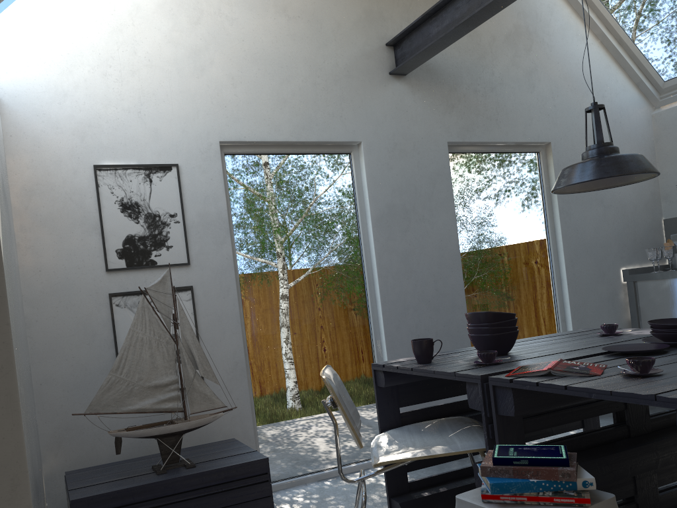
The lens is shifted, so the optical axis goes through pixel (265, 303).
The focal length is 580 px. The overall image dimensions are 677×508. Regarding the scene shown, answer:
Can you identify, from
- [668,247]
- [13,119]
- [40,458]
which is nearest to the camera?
[40,458]

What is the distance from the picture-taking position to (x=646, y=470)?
89.4 inches

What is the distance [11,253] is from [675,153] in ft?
16.7

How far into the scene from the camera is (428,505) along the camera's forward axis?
2863 millimetres

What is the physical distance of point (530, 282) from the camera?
14.4 ft

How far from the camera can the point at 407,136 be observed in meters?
3.92

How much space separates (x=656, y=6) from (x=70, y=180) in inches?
174

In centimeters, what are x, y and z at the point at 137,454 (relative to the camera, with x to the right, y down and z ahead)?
(-72, 83, 318)

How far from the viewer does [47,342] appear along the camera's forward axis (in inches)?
119

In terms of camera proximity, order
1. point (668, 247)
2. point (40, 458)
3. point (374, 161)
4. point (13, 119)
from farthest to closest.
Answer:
point (668, 247) > point (374, 161) > point (13, 119) > point (40, 458)

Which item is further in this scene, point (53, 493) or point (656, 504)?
point (53, 493)

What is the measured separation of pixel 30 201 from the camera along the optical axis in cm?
303

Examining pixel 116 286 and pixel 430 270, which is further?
pixel 430 270

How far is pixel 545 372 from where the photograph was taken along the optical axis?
2.03 m

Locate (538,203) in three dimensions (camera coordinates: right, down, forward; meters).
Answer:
(2.09, -0.77, 4.44)

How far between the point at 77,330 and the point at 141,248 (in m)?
0.57

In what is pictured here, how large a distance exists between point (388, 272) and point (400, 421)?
1209mm

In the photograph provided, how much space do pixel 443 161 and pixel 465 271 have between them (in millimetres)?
795

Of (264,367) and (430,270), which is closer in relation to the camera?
(264,367)

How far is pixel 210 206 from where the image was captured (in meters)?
3.39

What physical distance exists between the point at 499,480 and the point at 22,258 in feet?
8.08

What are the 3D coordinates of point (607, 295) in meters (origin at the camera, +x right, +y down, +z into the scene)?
(2.69, -0.06, 4.57)

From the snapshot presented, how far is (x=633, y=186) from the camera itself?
4.73m
